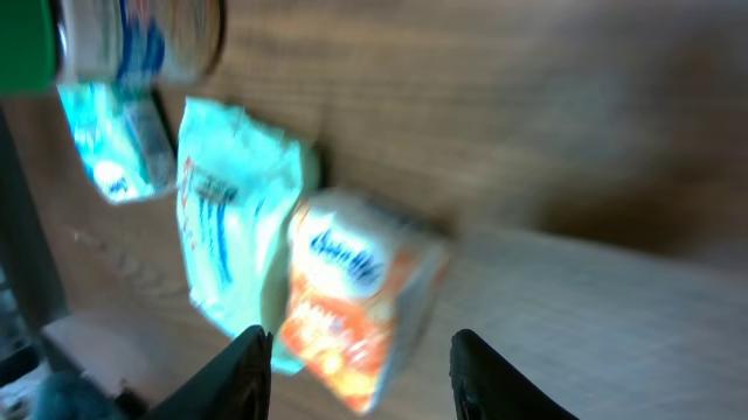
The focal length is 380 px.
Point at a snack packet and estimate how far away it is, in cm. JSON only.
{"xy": [367, 258], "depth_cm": 11.9}
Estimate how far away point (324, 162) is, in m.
0.155
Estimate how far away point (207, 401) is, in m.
0.060
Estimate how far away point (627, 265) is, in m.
0.103
